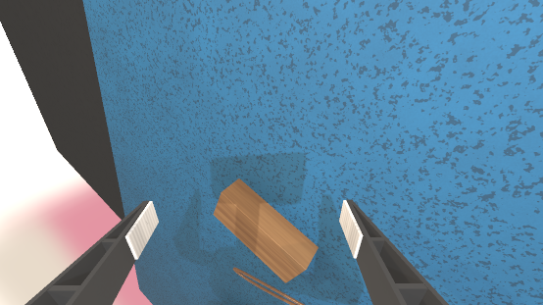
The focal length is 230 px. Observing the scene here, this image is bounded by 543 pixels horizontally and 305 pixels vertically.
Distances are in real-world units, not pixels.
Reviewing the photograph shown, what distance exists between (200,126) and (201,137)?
13 millimetres

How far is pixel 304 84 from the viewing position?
13.7 centimetres

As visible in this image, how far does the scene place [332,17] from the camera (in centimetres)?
11.4

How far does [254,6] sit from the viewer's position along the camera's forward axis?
133 mm

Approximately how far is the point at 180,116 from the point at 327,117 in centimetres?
14.9

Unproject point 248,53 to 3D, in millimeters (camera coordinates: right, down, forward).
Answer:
(-15, -64, 149)

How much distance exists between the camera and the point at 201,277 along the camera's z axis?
40.8 centimetres

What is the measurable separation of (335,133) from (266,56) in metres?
0.064

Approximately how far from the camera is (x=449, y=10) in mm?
91

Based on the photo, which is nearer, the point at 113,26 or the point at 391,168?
the point at 391,168

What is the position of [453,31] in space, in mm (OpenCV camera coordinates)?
(72, -48, 93)

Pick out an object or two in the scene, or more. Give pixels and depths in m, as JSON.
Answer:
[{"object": "block", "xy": [265, 230], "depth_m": 0.185}]

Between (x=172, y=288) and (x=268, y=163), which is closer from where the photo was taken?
(x=268, y=163)

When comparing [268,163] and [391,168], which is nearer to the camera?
[391,168]

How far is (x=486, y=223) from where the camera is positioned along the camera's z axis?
0.115m

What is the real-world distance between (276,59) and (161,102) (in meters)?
0.147

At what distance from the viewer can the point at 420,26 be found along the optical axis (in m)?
0.098

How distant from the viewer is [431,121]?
0.110 m
